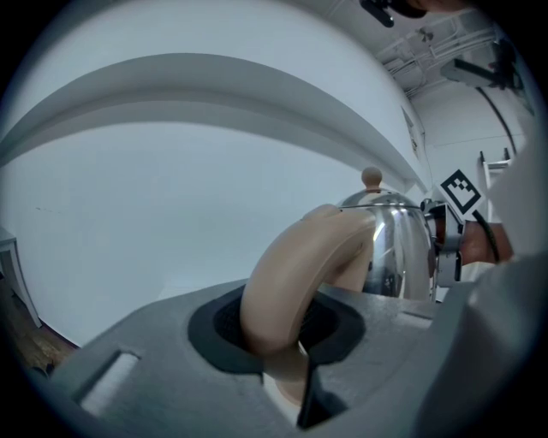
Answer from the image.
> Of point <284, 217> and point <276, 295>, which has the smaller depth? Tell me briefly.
Going with point <276, 295>.
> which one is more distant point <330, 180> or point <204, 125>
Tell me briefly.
Point <330, 180>, I'd say.
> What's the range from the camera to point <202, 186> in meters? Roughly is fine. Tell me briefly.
Around 0.33 meters.
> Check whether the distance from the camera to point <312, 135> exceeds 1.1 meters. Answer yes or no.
no
